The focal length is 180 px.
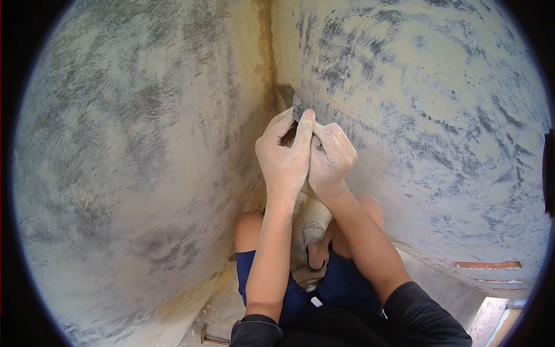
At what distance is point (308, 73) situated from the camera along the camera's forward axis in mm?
224

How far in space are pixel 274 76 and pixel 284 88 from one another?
0.028 metres

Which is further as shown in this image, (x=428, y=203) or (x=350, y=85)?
(x=428, y=203)

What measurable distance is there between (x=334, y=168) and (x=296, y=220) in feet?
2.350

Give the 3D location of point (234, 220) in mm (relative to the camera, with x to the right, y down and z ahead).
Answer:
(-150, 138, 507)

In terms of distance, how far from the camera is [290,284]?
406mm

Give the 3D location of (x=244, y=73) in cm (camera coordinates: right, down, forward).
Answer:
(-5.3, -13.1, 20.2)

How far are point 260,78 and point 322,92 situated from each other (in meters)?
0.096

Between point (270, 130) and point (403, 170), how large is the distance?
0.829 ft

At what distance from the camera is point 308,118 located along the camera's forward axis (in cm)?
23.8

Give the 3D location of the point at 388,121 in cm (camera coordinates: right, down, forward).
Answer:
(14.8, -7.5, 21.4)

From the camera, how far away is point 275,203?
243 millimetres

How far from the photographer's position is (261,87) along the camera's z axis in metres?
0.255

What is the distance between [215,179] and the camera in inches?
11.37

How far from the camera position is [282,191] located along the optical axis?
0.773 ft

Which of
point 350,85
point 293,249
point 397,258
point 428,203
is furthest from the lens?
point 293,249

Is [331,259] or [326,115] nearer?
[326,115]

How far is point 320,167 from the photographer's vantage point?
258 millimetres

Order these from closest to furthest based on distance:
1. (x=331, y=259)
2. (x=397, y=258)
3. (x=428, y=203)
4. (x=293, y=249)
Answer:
(x=397, y=258) < (x=428, y=203) < (x=331, y=259) < (x=293, y=249)

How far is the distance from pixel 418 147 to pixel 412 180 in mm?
103

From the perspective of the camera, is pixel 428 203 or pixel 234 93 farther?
pixel 428 203

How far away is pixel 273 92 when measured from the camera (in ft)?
0.971

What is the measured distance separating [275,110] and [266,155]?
151mm
